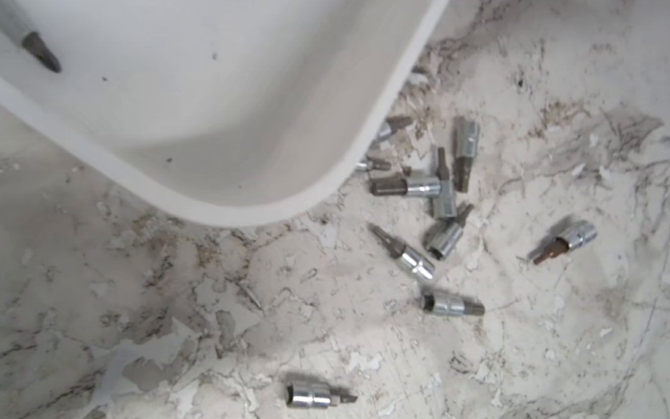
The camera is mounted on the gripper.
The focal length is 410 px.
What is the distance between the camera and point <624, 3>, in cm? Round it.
approx. 29 cm
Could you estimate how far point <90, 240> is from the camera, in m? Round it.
approx. 0.15 m
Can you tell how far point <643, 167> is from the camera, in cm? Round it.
approx. 28 cm
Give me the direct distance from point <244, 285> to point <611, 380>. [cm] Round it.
approx. 21 cm
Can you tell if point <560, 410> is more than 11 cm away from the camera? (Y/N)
Y
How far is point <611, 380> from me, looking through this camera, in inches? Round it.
approx. 10 in
